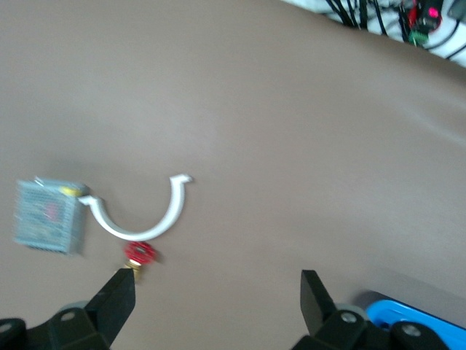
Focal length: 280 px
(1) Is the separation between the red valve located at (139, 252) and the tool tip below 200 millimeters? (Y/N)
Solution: N.
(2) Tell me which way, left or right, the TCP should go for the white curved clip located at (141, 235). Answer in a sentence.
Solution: The white curved clip located at (141, 235) lies to the gripper's left.
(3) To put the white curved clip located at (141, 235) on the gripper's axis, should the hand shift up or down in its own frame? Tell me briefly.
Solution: It's down.
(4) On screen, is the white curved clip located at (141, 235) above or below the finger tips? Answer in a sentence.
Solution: The white curved clip located at (141, 235) appears above the finger tips in the image.
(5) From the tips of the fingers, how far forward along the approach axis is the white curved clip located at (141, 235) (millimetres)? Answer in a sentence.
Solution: The gripper's remaining advance to be level with the white curved clip located at (141, 235) is 331 millimeters.
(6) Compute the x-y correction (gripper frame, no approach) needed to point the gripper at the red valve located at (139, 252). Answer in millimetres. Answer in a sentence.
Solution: It's 154 millimeters to the left and 92 millimeters down in the gripper's frame.
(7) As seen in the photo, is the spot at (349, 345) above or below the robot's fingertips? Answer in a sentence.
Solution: In the photo, the spot at (349, 345) is below the robot's fingertips.
